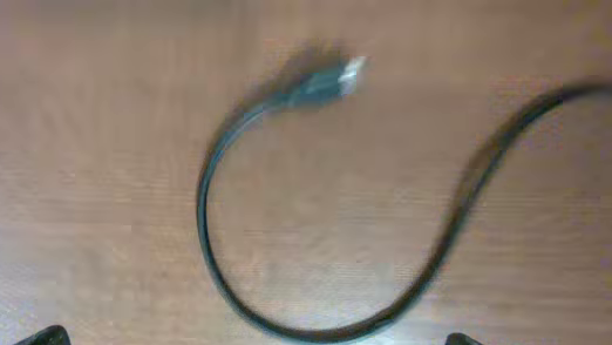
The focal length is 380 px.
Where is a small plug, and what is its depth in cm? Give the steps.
Location: (328, 83)
Edges: (288, 99), (360, 73)
Size in pixels = √((360 - 288)² + (99 - 73)²) = 77 px
Actual size ≈ 4.6 cm
Depth = focal length · actual size / size in pixels = 380 · 4.6 / 77 = 22.7 cm
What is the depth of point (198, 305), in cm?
24.0
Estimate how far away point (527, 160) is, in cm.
23.0
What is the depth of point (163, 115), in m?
0.232
